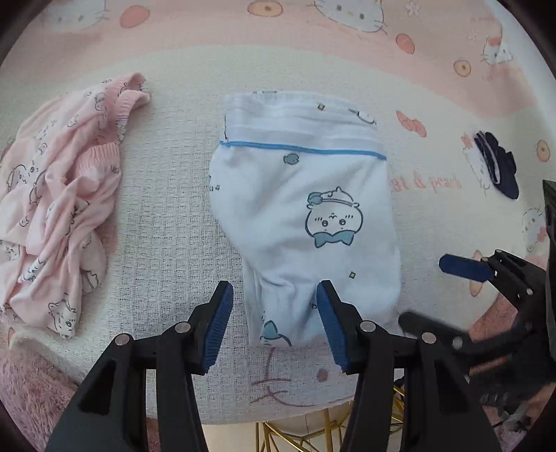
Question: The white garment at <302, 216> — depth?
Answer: ~13.0 cm

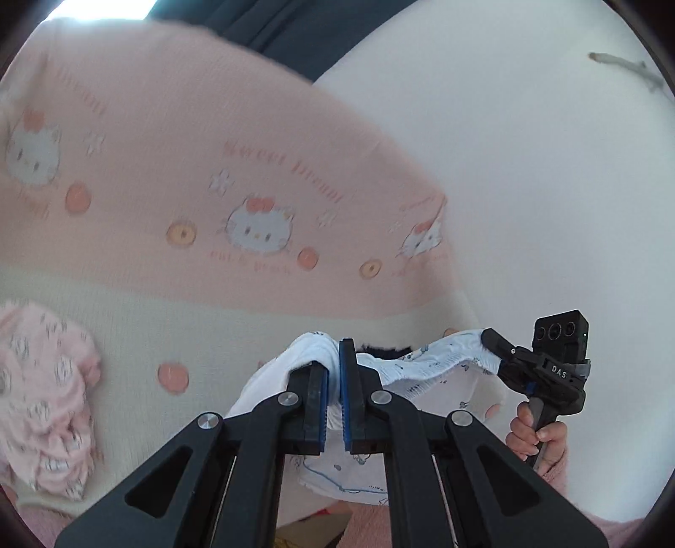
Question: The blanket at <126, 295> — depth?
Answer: ~35.0 cm

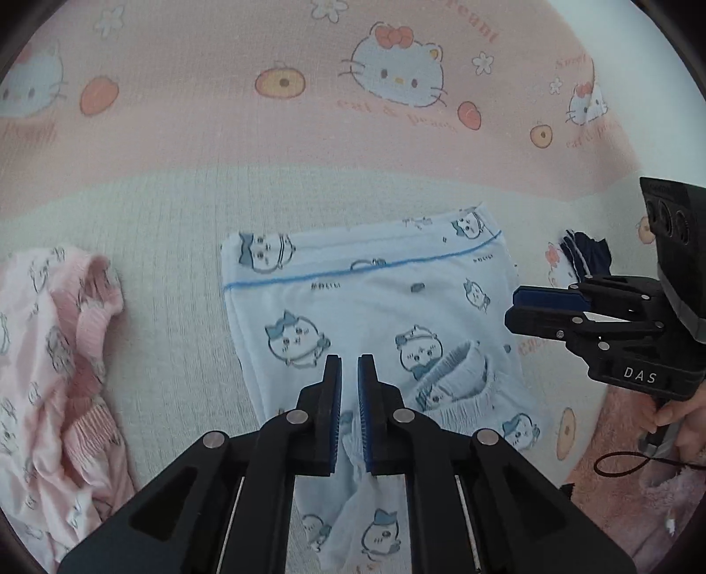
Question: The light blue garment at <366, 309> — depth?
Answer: ~19.7 cm

